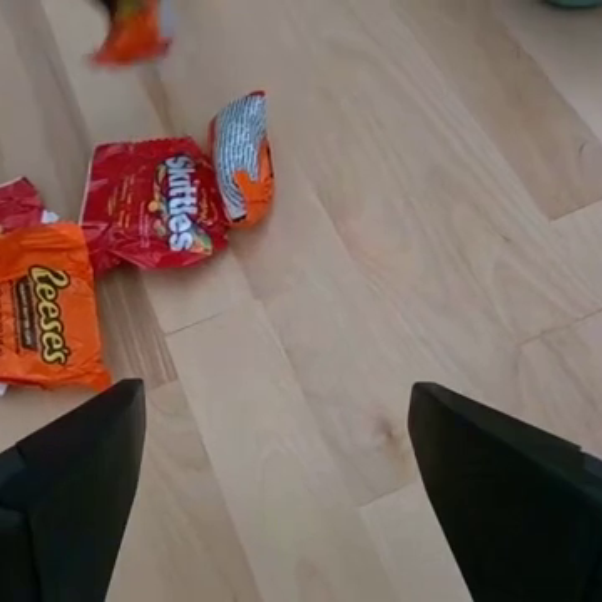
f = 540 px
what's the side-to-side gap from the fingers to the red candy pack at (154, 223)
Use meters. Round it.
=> left 0.05 meters
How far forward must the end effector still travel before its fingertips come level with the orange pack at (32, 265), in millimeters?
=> around 126 millimeters
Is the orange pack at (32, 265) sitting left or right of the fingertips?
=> left
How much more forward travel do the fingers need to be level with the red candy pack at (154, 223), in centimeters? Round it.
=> around 15 centimeters
